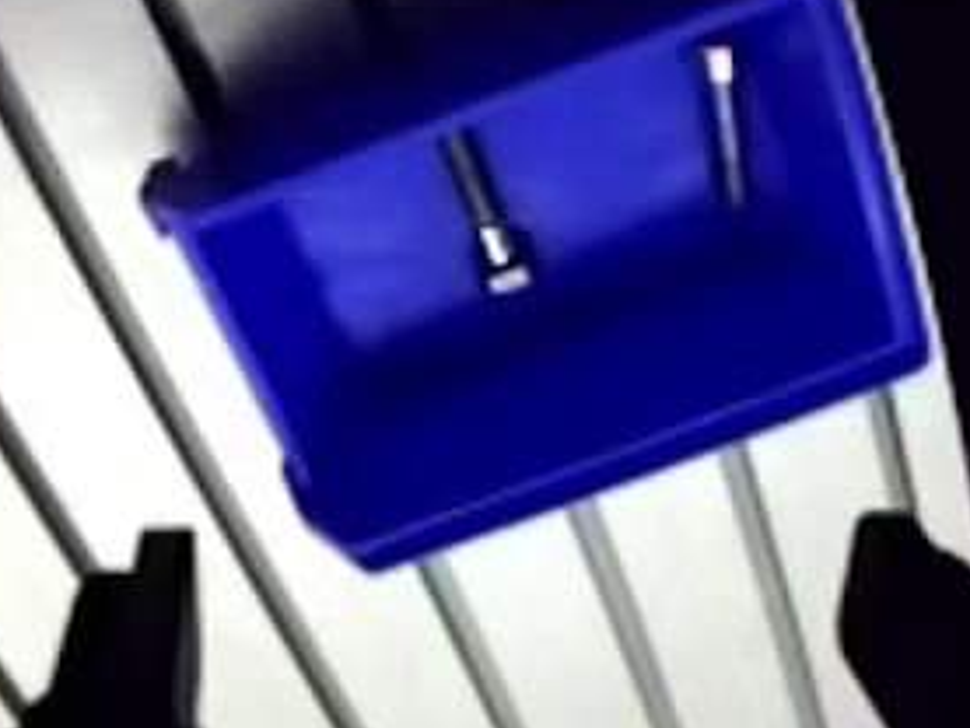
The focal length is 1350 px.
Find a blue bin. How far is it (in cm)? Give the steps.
Pixel: (635, 393)
Edge pixels: (458, 11), (636, 479)
Span in the image = sqrt((636 - 458)^2 + (479 - 11)^2) = 501 px
True span: about 12.9 cm
Distance = focal length * true span / span in the image = 1350 * 12.9 / 501 = 34.8 cm
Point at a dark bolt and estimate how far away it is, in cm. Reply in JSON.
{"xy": [485, 211], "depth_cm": 35.1}
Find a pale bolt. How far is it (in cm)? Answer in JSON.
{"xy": [723, 99], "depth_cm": 33.3}
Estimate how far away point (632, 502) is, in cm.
40.1
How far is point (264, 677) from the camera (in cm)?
43.5
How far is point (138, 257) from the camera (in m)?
0.372
